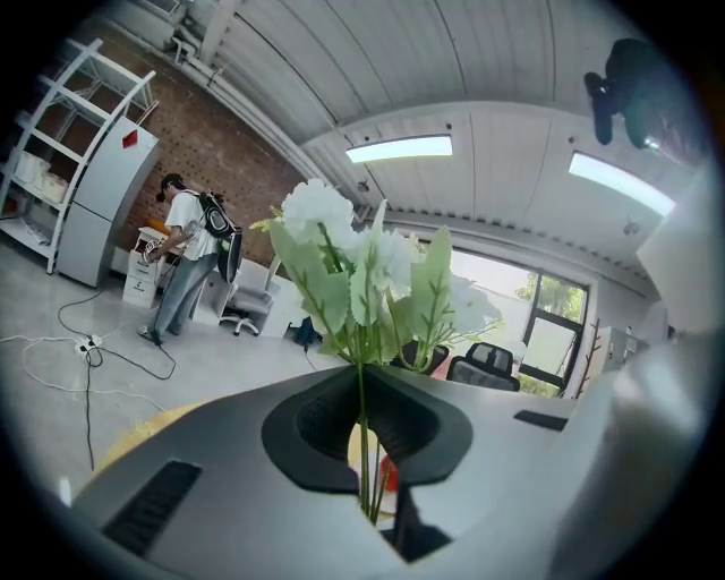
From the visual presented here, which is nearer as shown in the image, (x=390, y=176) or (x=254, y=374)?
(x=254, y=374)

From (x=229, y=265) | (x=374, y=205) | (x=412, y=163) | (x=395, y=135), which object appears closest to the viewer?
(x=229, y=265)

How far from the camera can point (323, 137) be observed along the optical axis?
70.05 inches

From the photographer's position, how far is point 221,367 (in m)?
1.131

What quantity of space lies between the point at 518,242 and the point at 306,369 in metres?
3.334

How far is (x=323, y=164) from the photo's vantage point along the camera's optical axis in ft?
8.437

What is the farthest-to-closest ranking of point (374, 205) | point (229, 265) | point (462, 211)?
1. point (374, 205)
2. point (462, 211)
3. point (229, 265)

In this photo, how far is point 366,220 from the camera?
3430 millimetres

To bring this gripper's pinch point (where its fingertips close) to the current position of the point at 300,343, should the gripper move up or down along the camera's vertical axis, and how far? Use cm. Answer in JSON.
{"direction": "down", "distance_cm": 88.5}

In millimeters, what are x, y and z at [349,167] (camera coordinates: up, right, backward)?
(1893, -186, -2423)

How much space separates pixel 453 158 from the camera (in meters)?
1.511

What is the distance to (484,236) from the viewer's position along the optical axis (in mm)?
2225

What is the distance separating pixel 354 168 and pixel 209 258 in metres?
2.397

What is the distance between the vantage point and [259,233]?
2299 mm

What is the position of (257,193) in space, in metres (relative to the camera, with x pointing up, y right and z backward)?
(1.318, -1.483, -2.060)

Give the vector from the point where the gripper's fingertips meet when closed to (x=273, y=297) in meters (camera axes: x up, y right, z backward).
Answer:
(-0.119, -1.200, -2.064)

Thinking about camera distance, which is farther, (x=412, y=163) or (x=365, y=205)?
(x=365, y=205)

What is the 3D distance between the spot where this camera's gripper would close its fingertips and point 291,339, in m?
2.780

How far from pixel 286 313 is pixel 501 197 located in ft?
10.706

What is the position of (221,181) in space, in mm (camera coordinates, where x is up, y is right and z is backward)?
(1321, -1788, -1621)

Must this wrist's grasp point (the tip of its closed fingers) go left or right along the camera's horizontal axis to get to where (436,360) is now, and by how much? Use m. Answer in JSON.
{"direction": "right", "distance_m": 0.615}

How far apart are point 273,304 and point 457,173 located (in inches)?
112.89

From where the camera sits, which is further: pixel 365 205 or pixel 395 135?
pixel 365 205

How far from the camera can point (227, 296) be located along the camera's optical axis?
1727mm

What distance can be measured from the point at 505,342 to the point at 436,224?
2115 millimetres

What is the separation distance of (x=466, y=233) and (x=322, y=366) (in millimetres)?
2931

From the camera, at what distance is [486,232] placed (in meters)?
2.173
